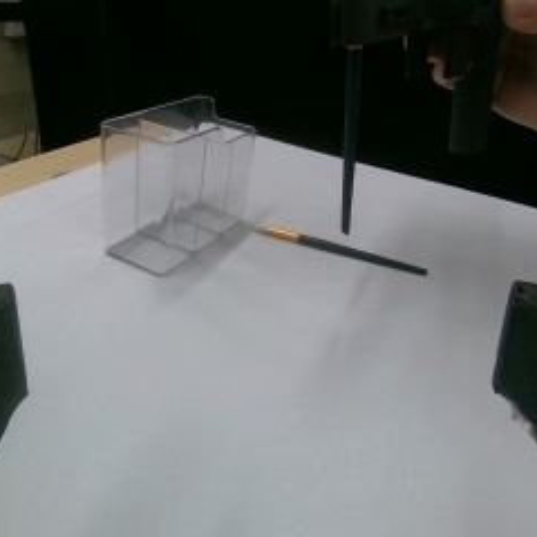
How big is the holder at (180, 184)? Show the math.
Actual size ≈ 13.5 cm
Opposite edges: (179, 101), (179, 267)
Apparent size = 267 - 101 = 166 px
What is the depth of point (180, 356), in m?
0.286
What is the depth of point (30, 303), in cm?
31.3
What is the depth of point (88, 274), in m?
0.349
